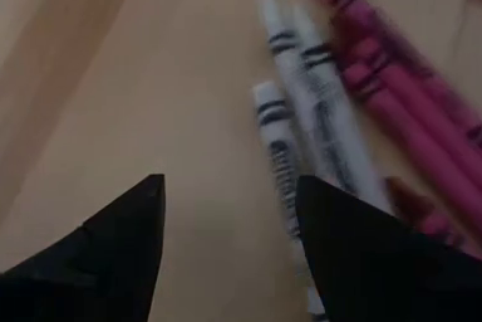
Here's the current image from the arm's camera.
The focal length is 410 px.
<question>If the gripper were lined up over the silvery-grey crayon located at (x=274, y=115) but meant to reach the magenta crayon located at (x=365, y=50), which way should it shift in the image, right or left?</question>
<answer>Right.</answer>
<question>Viewing this photo on a small screen that starts at the top and scrolls down, which of the magenta crayon located at (x=365, y=50) or the silvery-grey crayon located at (x=274, y=115) comes into view first?</question>
<answer>The magenta crayon.</answer>
<question>From the camera's view, which side of the magenta crayon located at (x=365, y=50), left or right, is nearer to the gripper?</question>
<answer>Left.</answer>
<question>With y measured downward from the top of the image, whose center has the lower y number, the silvery-grey crayon located at (x=274, y=115) or the magenta crayon located at (x=365, y=50)?</question>
<answer>The magenta crayon.</answer>
